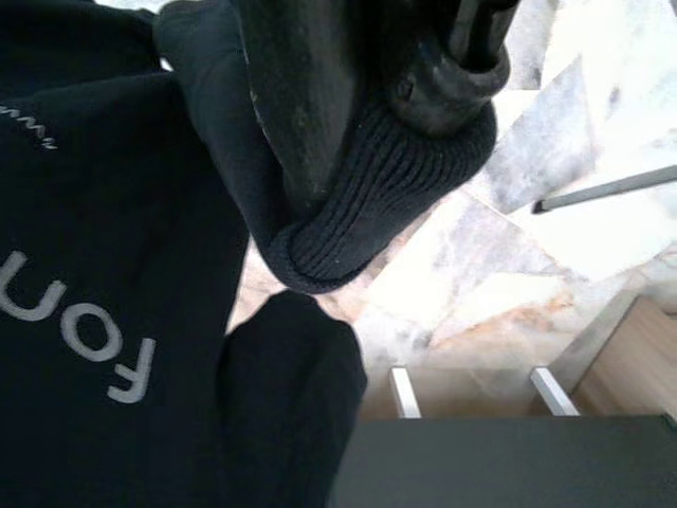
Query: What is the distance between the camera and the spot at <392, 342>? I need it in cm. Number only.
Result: 101.5
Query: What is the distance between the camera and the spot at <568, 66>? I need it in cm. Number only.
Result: 71.2
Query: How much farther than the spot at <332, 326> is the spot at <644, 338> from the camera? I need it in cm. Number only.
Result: 76.6
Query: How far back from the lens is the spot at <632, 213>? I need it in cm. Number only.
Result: 89.7
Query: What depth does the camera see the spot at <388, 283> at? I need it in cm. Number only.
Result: 91.5
